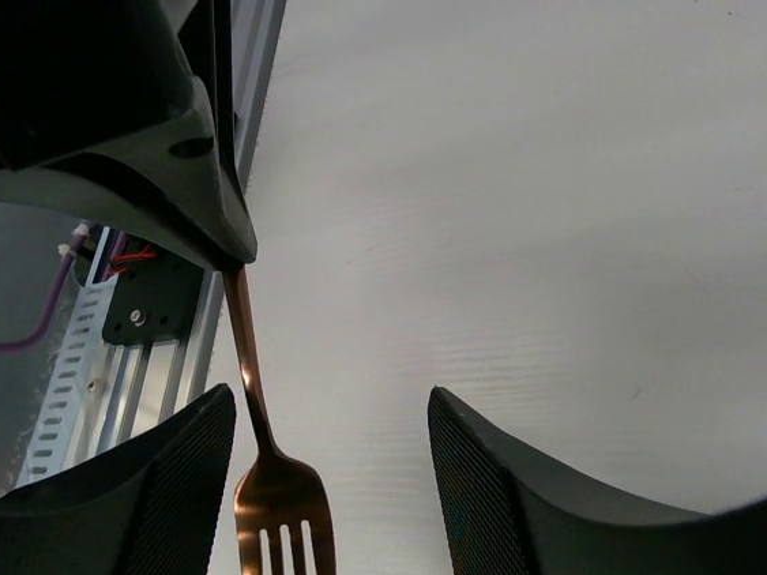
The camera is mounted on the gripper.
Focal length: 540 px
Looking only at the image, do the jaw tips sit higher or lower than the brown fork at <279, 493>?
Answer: higher
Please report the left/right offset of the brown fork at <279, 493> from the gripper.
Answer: 1.2 cm left
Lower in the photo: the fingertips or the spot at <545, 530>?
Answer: the spot at <545, 530>
